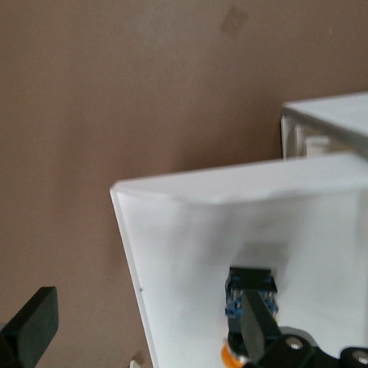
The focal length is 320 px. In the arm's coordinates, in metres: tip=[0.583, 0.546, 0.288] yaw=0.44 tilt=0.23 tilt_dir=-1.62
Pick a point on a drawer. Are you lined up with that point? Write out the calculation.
Drawer: at (178, 253)
Going straight down, the gripper lands at: (168, 228)
Error right in the picture ≈ 0.007 m
Error up in the picture ≈ -0.022 m
Picture right, in the arm's axes = (cos(yaw), sin(yaw)) = (cos(0.44), sin(0.44)) = (0.905, 0.426)
Picture up, in the arm's axes = (-sin(yaw), cos(yaw)) = (-0.426, 0.905)
Move = error right × picture right + error up × picture up = 0.007 × (0.905, 0.426) + (-0.022) × (-0.426, 0.905) = (0.016, -0.017) m
Target = tip + move = (0.583, 0.546) + (0.016, -0.017) = (0.599, 0.529) m
Length of the move = √(0.016² + (-0.017)²) = 0.023 m
Lined up (within 0.02 m)? 0.023 ≥ 0.02, so no
